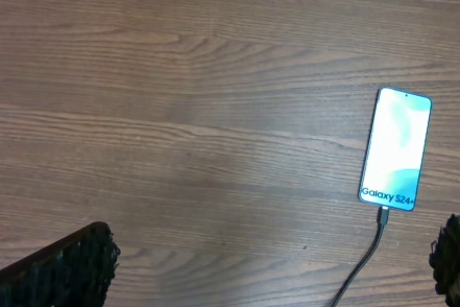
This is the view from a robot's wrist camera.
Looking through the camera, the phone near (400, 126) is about 45.6 cm away.
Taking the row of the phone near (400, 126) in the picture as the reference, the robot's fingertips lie below it.
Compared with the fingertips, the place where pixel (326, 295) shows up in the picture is lower.
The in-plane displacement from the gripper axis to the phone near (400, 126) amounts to 16.0 cm right and 13.4 cm down.
